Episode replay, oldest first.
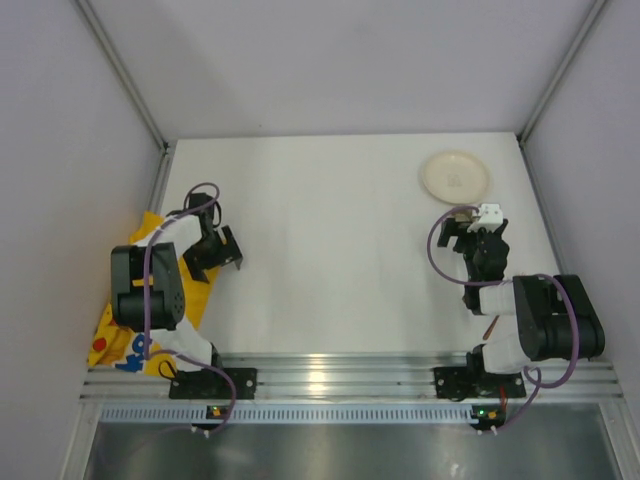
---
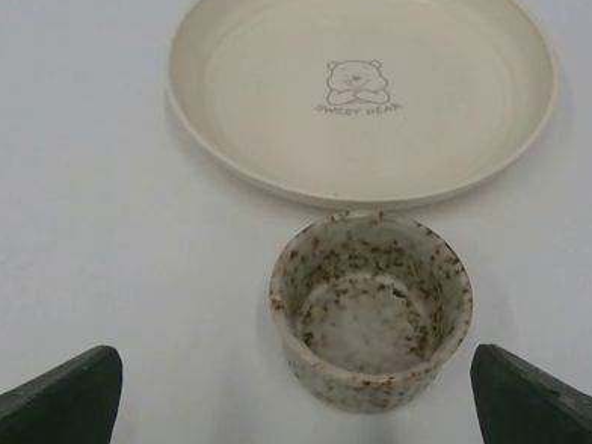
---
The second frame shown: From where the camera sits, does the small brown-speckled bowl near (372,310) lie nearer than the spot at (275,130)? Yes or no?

Yes.

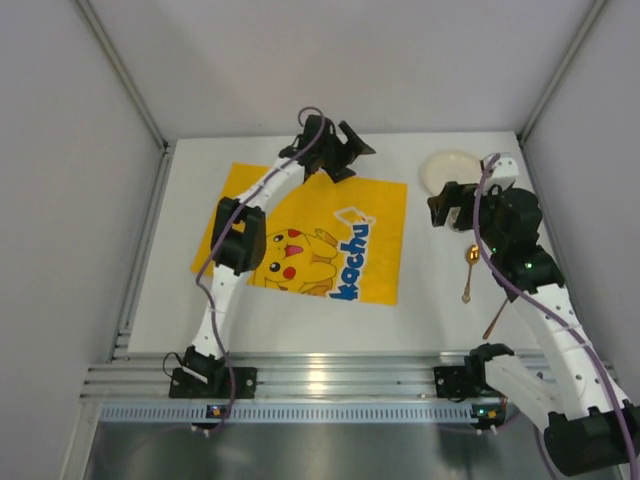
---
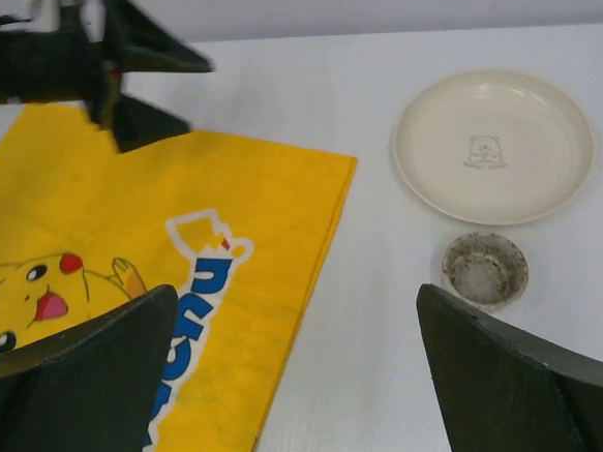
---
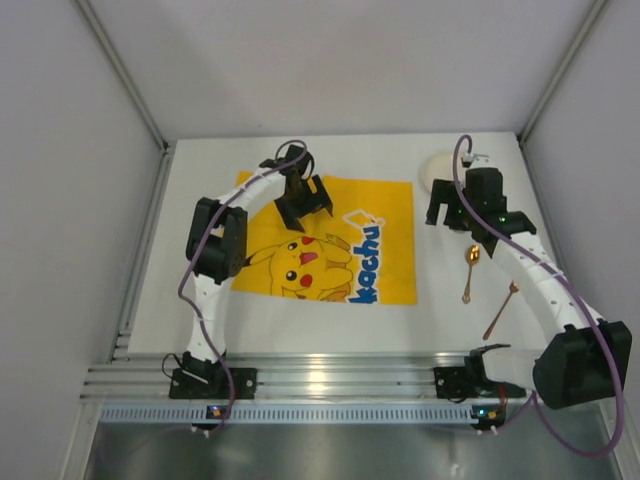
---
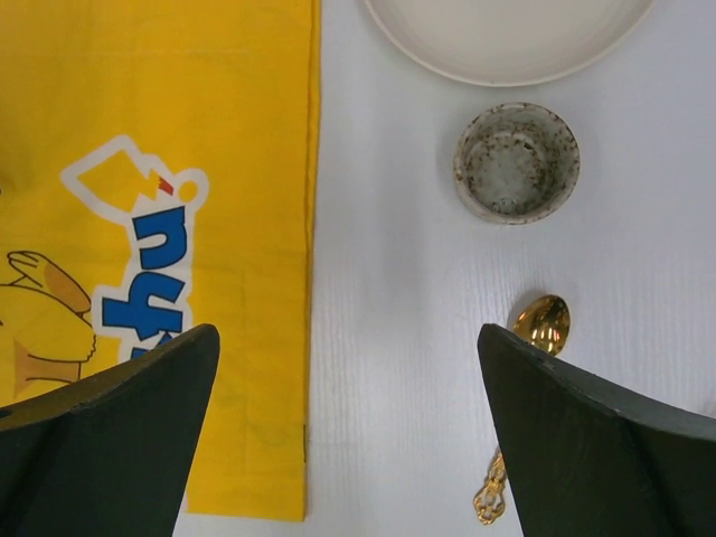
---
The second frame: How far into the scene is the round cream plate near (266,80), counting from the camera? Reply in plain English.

It's about 33.7 cm away.

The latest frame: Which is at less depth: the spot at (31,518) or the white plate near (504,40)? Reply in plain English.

It looks like the spot at (31,518) is nearer.

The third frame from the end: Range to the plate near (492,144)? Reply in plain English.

Its depth is about 44.3 cm.

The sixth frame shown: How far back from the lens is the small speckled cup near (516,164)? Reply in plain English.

Roughly 28.6 cm from the viewpoint.

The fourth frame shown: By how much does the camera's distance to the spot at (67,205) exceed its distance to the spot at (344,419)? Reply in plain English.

17.0 cm more distance.

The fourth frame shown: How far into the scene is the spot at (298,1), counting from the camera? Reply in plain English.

It's roughly 54.5 cm from the lens.

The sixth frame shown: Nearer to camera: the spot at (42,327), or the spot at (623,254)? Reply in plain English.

Pretty sure it's the spot at (623,254).

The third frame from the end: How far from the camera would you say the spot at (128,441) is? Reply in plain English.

That's 10.7 cm.

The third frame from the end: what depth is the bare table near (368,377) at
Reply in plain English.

Its depth is about 36.9 cm.

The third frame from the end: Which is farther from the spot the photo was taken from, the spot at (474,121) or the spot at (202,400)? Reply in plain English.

The farther one is the spot at (474,121).

